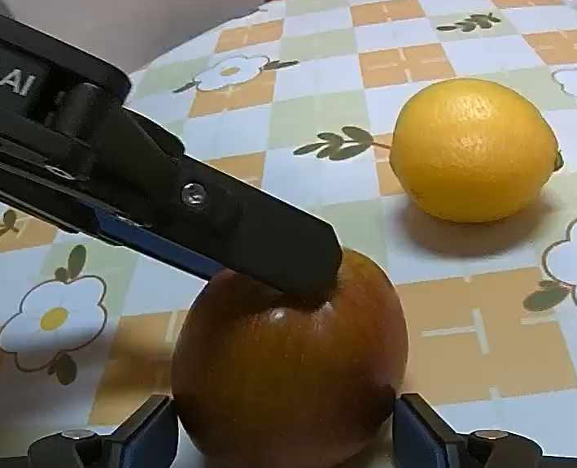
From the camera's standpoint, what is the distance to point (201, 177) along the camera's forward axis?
12.2cm

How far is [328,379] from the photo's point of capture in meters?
0.123

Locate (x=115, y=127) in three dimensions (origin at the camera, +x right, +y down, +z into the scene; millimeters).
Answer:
(-29, -18, 98)

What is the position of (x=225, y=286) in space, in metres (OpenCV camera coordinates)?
(-0.014, 0.012, 0.134)

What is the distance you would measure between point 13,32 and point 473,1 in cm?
41.6

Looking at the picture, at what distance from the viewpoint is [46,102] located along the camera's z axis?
9.2 centimetres

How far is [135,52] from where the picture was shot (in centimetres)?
118.0

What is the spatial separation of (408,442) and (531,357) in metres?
0.078

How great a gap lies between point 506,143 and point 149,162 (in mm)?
138

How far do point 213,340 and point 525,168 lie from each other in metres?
0.133

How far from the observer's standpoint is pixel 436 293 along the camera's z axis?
0.687 ft

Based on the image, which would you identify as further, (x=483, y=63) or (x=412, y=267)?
(x=483, y=63)

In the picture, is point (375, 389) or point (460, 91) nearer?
point (375, 389)

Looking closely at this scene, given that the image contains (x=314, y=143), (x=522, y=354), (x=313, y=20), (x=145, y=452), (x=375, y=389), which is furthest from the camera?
(x=313, y=20)

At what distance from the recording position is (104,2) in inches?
43.99

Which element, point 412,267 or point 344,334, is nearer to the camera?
point 344,334

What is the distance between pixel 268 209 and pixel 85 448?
2.50 inches

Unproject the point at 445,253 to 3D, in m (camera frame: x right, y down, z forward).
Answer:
(0.059, 0.007, 0.223)

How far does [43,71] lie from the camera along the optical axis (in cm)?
8.9

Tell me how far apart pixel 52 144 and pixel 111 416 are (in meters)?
0.137

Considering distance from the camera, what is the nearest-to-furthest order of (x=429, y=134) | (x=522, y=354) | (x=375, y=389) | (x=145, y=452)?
(x=145, y=452)
(x=375, y=389)
(x=522, y=354)
(x=429, y=134)

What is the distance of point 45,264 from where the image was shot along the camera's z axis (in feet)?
0.931

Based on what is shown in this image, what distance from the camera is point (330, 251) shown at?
127mm
